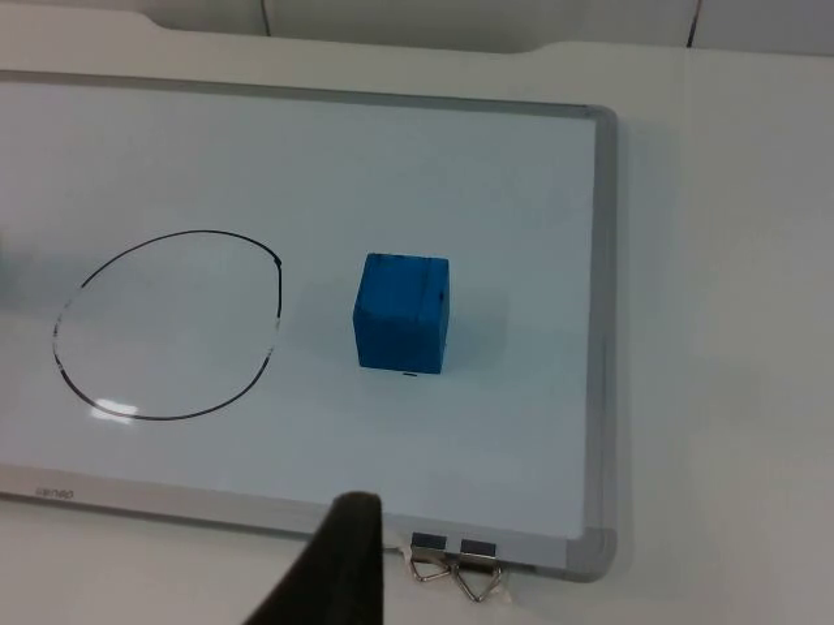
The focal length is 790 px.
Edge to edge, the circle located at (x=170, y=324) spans 0.141 meters.
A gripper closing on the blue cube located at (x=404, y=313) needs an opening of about 0.052 meters.
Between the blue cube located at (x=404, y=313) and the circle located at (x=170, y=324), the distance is 0.165 meters.
